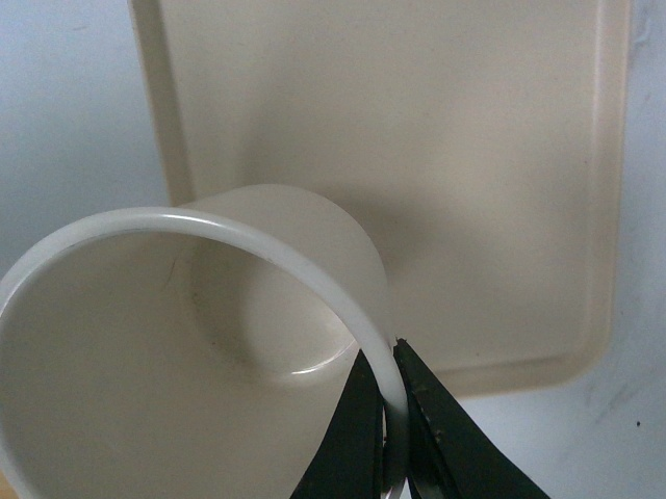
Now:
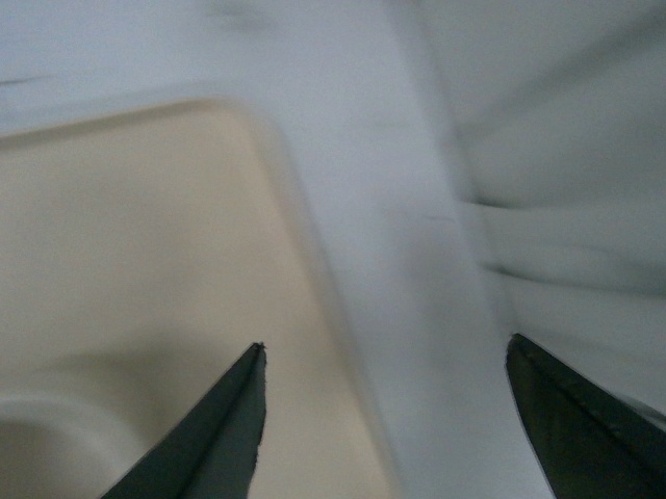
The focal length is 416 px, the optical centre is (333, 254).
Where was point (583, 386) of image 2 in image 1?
on the gripper
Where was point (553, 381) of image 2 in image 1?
on the gripper
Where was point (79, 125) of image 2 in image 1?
out of view
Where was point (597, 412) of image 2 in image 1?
on the gripper
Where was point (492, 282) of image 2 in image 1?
out of view
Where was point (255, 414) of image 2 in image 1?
on the gripper
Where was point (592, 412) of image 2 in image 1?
on the gripper
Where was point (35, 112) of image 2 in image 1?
out of view
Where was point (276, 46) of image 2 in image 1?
out of view
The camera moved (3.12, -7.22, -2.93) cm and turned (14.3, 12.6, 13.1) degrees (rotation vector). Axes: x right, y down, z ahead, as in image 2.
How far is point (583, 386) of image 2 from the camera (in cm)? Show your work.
Match in image 1: it moves with the camera, so can't triangulate
Estimated depth ≈ 8.0 cm
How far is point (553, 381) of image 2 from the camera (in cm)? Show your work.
Match in image 1: it moves with the camera, so can't triangulate
Estimated depth ≈ 8.3 cm
